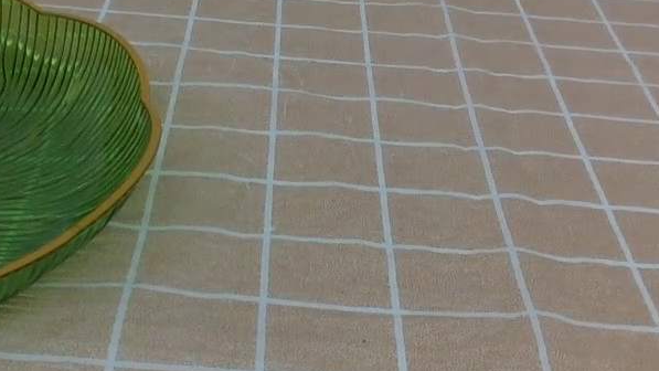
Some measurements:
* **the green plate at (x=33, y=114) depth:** 0.40 metres.
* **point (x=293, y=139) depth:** 0.42 metres.
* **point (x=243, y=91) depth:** 0.45 metres.
